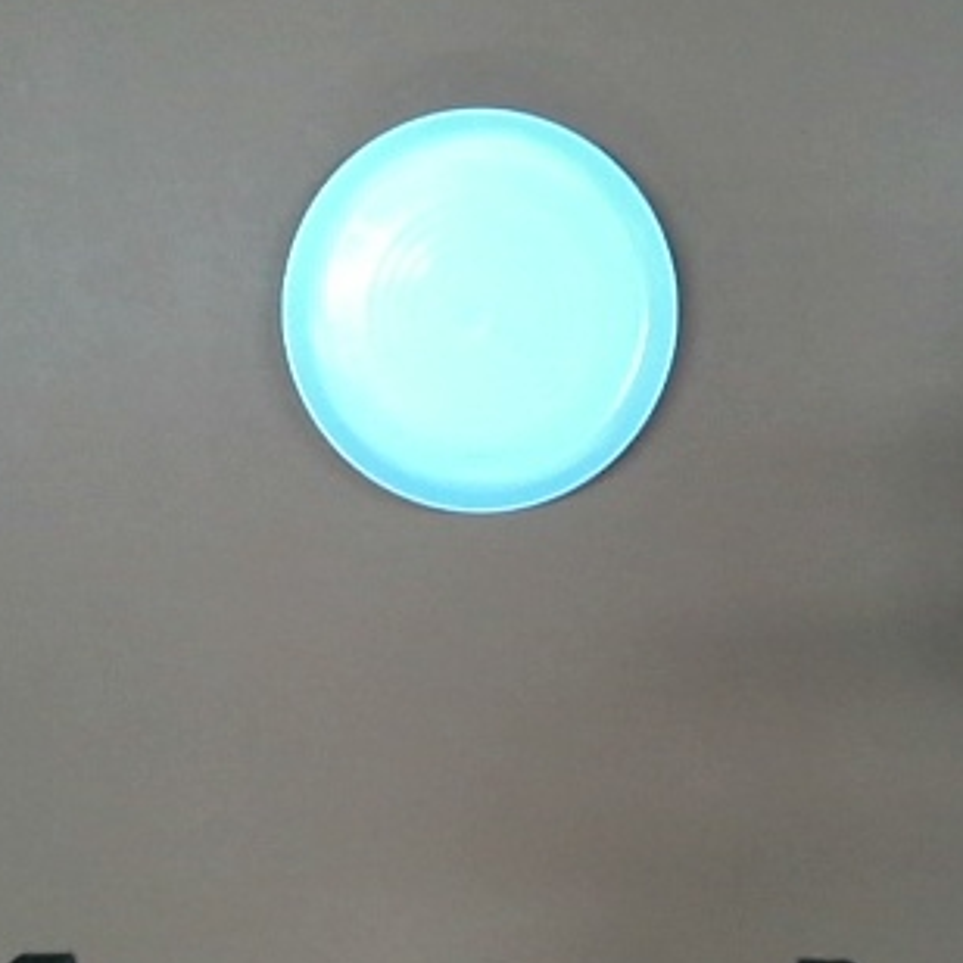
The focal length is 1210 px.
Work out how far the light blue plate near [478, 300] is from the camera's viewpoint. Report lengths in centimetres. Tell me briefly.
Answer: In camera coordinates, the light blue plate near [478, 300] has a depth of 57.2 cm.
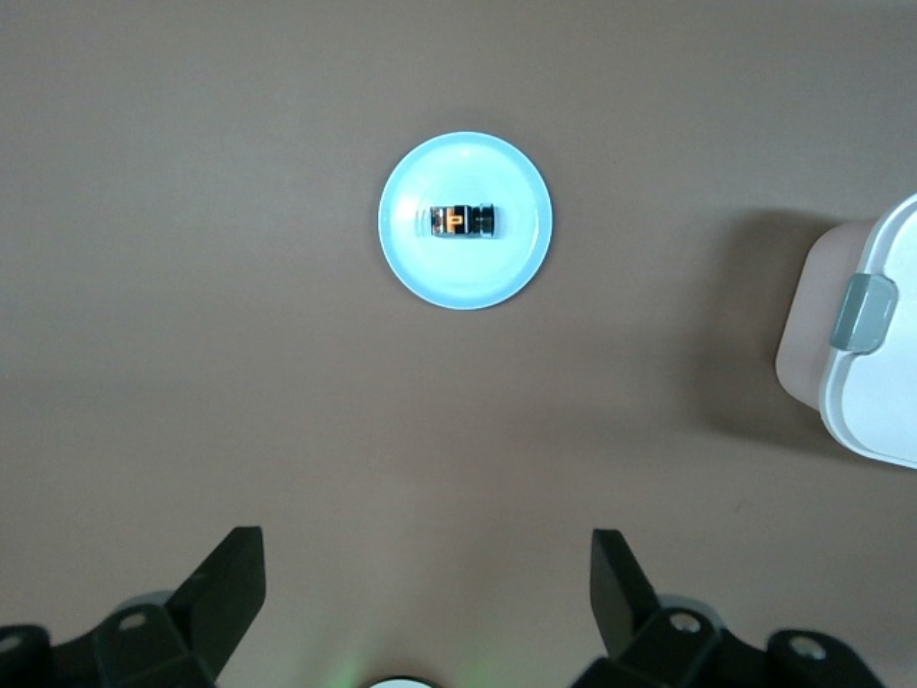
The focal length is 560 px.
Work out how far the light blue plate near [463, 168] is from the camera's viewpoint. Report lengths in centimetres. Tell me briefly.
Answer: In camera coordinates, the light blue plate near [463, 168] has a depth of 59.1 cm.
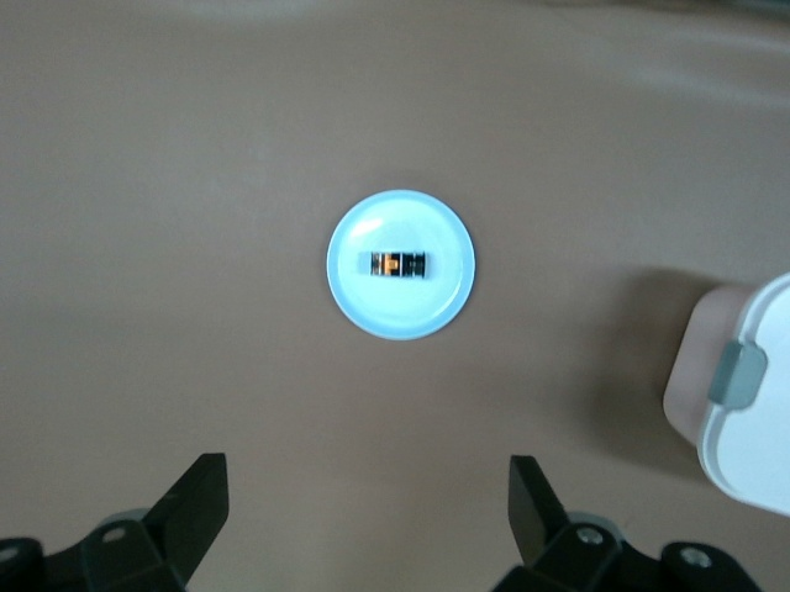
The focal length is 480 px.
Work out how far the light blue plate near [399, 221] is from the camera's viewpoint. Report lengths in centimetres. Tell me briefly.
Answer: In camera coordinates, the light blue plate near [399, 221] has a depth of 60.4 cm.
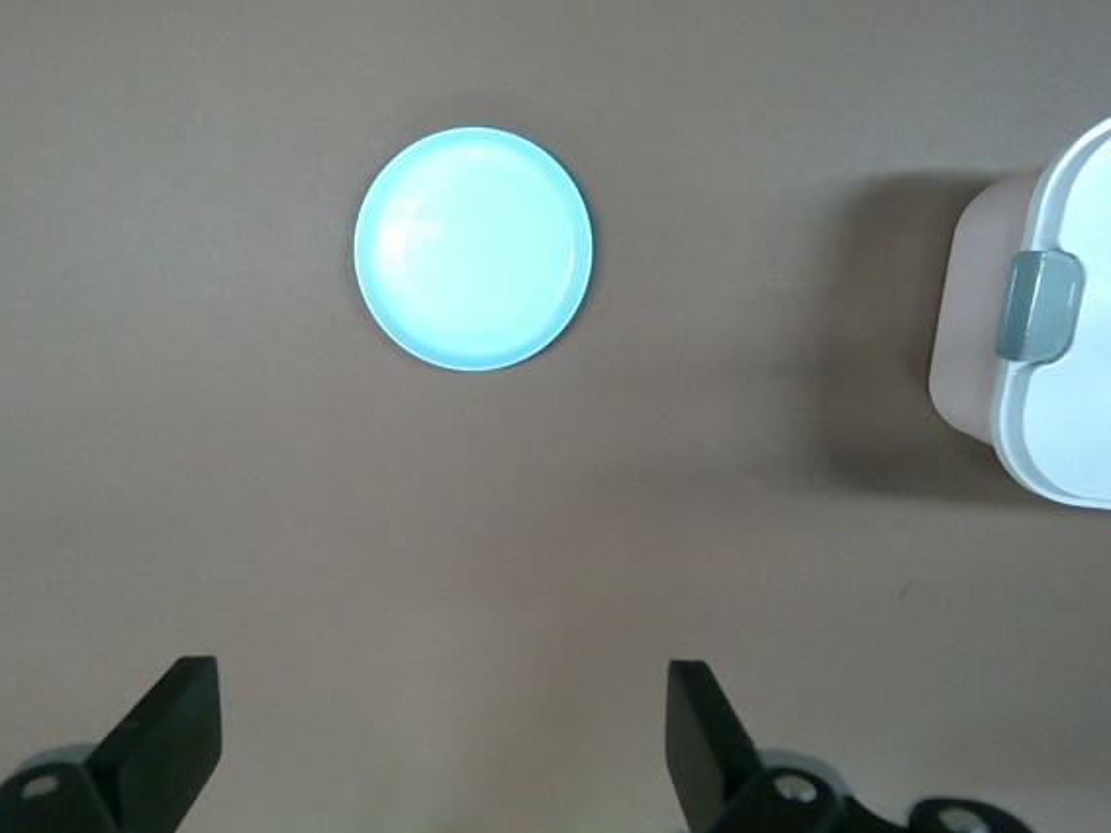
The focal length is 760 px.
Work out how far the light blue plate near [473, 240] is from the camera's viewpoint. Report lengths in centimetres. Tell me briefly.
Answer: In camera coordinates, the light blue plate near [473, 240] has a depth of 59.6 cm.
